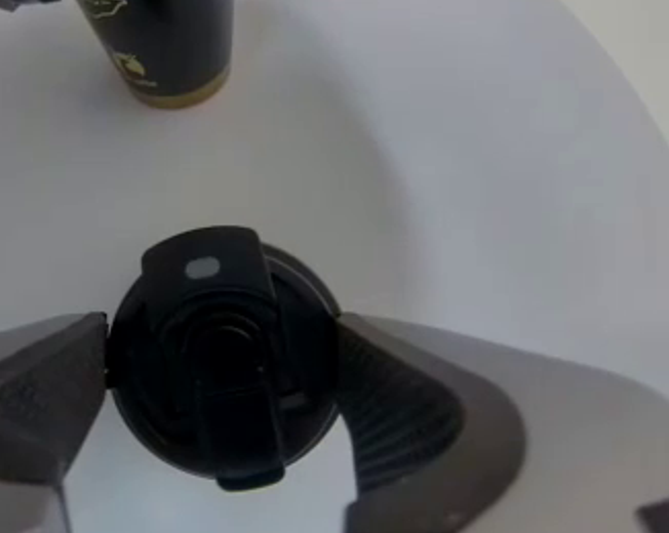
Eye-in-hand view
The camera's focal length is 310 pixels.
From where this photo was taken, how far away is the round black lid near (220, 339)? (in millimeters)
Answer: 81 mm
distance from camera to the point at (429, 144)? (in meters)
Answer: 0.191 m
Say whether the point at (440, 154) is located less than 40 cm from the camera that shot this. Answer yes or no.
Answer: yes
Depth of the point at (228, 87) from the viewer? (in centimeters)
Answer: 15.5 cm
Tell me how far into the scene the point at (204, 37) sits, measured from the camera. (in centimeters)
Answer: 10.6 cm
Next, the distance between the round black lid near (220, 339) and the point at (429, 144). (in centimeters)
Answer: 17.0 cm
